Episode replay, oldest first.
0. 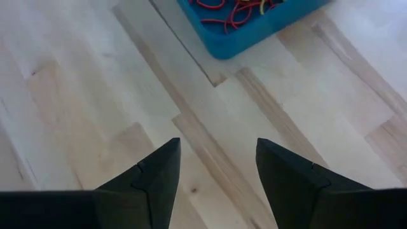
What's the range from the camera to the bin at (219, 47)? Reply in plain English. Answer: The bin at (219, 47) is at a depth of 183 millimeters.
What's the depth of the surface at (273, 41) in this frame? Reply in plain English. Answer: The surface at (273, 41) sits 225 millimeters from the camera.
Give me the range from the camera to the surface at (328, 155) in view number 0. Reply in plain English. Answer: The depth at the surface at (328, 155) in view number 0 is 202 millimeters.
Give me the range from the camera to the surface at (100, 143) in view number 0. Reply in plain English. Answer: The distance between the lens and the surface at (100, 143) in view number 0 is 225 millimeters.
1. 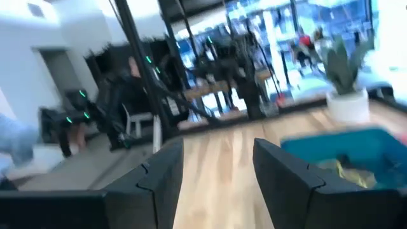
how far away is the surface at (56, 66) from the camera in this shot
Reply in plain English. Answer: The range from the camera to the surface at (56, 66) is 3787 millimeters.
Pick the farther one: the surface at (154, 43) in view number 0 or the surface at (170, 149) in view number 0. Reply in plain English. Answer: Of the surface at (154, 43) in view number 0 and the surface at (170, 149) in view number 0, the one sitting further away is the surface at (154, 43) in view number 0.
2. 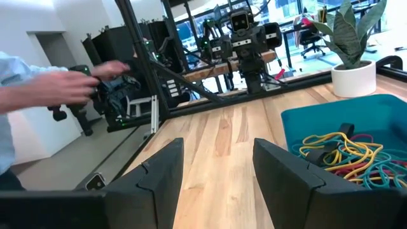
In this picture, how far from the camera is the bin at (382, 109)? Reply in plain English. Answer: The bin at (382, 109) has a depth from the camera of 370 millimeters.
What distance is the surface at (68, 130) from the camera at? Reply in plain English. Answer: From the lens, the surface at (68, 130) is about 3694 millimeters away.
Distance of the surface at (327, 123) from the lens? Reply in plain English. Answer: In this image, the depth of the surface at (327, 123) is roughly 405 millimeters.
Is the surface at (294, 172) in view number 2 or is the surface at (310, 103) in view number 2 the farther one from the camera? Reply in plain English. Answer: Comparing how far the surface at (294, 172) in view number 2 and the surface at (310, 103) in view number 2 are from the camera, the farther is the surface at (310, 103) in view number 2.
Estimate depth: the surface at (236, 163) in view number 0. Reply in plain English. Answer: Measured from the camera, the surface at (236, 163) in view number 0 is 209 millimeters away.
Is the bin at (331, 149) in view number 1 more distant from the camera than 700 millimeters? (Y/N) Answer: N
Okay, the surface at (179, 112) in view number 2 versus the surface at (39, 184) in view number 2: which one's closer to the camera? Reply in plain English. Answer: Comparing the surface at (179, 112) in view number 2 and the surface at (39, 184) in view number 2, the smaller distance from the camera belongs to the surface at (179, 112) in view number 2.
